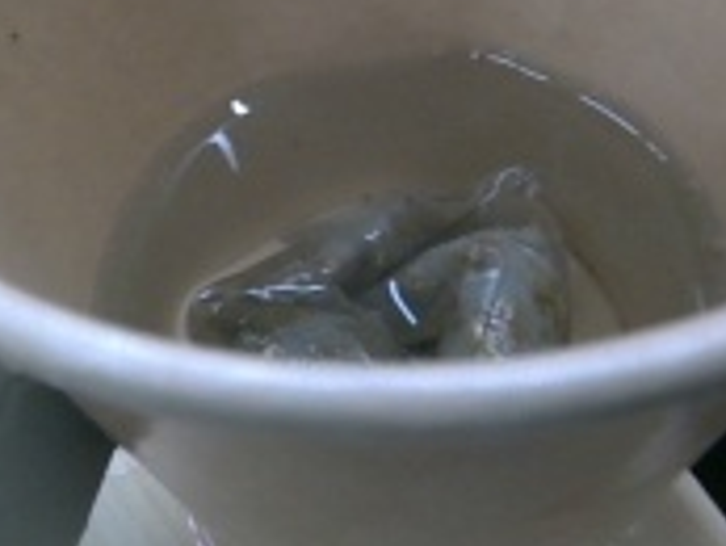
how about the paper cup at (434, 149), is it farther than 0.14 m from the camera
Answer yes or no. No
